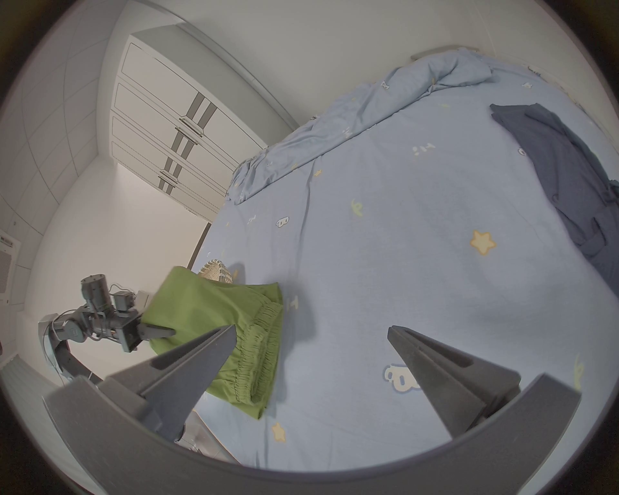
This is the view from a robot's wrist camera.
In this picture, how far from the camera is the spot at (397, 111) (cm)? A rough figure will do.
41 centimeters
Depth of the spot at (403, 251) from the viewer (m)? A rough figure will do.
0.23 meters
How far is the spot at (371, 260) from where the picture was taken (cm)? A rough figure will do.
26 centimeters
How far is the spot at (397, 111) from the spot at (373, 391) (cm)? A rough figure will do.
70 centimeters
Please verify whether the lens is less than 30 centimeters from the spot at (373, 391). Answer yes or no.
yes
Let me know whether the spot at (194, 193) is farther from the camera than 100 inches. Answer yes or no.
no
